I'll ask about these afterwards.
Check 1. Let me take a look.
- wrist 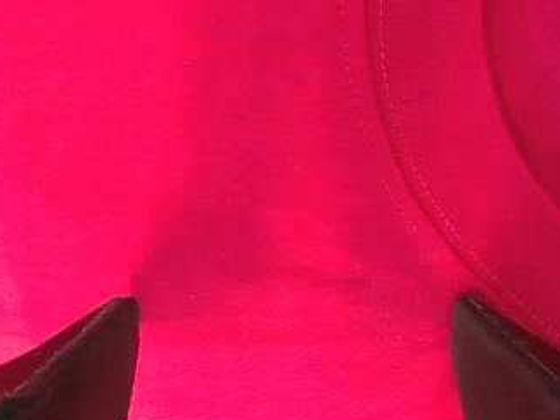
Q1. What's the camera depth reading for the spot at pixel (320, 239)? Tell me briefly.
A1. Roughly 0.142 m.

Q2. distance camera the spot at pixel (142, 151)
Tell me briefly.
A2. Estimated at 0.139 m.

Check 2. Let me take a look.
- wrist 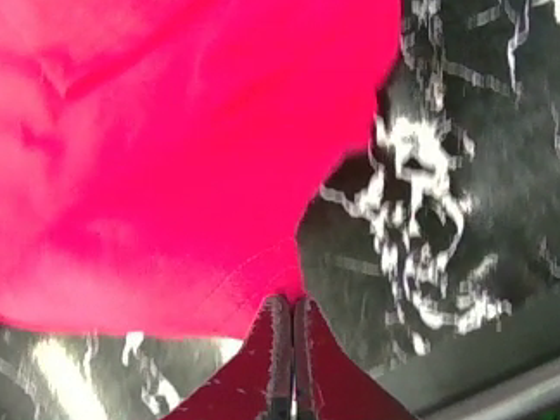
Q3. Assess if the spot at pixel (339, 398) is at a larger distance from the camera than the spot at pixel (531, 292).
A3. no

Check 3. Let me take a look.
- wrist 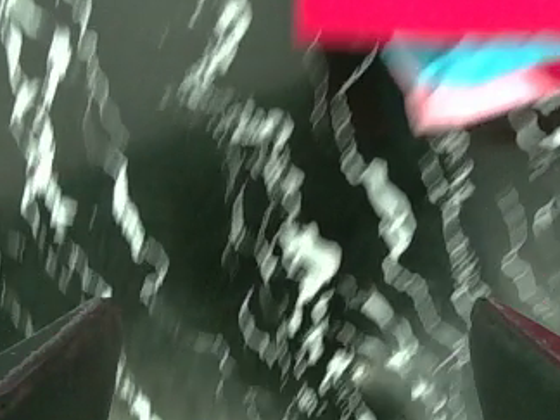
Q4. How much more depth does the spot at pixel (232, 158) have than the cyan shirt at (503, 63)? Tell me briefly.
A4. by 0.083 m

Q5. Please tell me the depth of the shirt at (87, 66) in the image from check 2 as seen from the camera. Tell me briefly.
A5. 0.365 m, roughly.

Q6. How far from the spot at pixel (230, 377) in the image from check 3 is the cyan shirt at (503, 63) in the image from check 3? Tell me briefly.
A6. 0.222 m

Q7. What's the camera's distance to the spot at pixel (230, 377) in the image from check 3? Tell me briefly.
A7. About 0.384 m.

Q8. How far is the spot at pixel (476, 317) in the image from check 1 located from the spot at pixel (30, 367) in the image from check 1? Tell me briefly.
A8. They're about 0.082 m apart.

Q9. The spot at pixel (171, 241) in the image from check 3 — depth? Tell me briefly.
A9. Looks like 0.394 m.

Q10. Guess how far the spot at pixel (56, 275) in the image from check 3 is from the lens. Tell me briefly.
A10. It's about 0.397 m away.

